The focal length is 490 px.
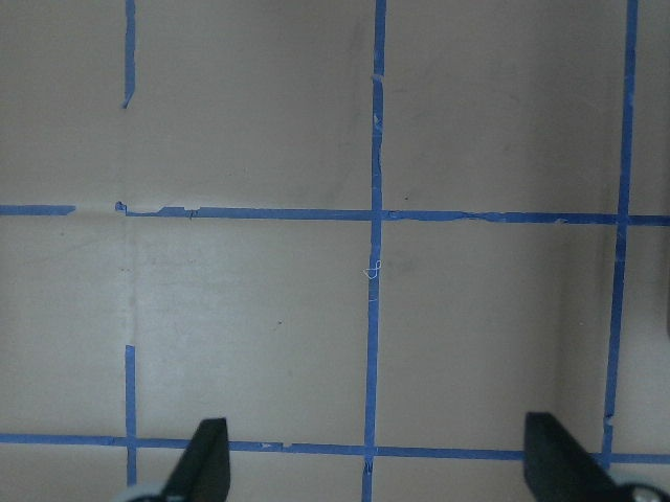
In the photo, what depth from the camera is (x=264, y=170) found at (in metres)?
0.482

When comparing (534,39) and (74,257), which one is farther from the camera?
(74,257)

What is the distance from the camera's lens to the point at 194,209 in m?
0.487

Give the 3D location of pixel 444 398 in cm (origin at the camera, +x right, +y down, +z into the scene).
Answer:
(10.8, 14.9, 49.2)

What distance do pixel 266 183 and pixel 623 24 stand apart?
1.228ft

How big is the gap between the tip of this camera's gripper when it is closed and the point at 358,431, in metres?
0.360

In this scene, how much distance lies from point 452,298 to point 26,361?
44.3 cm

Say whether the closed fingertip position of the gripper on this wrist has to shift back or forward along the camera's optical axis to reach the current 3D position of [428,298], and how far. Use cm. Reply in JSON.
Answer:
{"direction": "forward", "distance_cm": 32.5}

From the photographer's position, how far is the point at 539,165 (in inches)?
18.60

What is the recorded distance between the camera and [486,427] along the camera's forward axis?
0.492m

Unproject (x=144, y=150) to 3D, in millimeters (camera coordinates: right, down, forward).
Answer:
(-191, -101, 484)

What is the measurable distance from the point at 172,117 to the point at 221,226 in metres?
0.117

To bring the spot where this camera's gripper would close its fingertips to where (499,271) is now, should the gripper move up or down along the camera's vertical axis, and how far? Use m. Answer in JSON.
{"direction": "up", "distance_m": 0.038}

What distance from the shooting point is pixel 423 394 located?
1.615ft

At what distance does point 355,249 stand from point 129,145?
0.812 feet

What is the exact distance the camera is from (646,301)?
47.8 cm

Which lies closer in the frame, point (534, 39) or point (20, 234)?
point (534, 39)

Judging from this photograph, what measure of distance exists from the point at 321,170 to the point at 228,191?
0.095m

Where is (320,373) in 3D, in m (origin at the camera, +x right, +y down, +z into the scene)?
(-0.017, 0.125, 0.494)

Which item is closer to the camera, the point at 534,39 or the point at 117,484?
the point at 534,39

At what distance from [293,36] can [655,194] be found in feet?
1.258

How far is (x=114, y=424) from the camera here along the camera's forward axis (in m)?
0.505

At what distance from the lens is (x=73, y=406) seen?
0.505 meters

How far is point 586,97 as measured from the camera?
0.466 meters

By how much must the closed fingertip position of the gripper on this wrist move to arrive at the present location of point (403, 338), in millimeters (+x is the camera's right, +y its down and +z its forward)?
(55, 30, 329)
